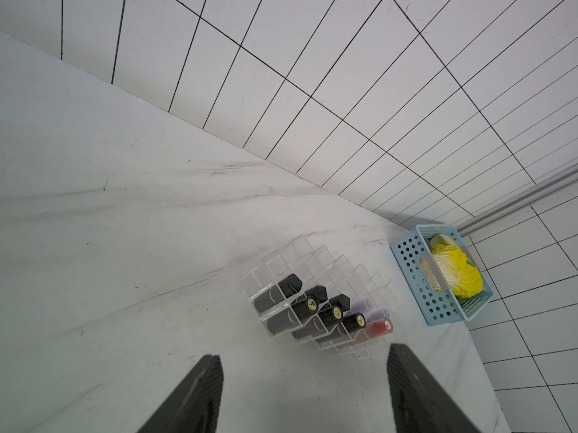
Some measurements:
Query: How far does the organizer at (287, 298) sit to either side of the jaws? Measure in centimeters.
Result: 0.4 cm to the left
Query: How far forward, along the gripper's axis, is the organizer at (287, 298) from the tips of the jaws? Measure in centimeters.
Result: 15.6 cm
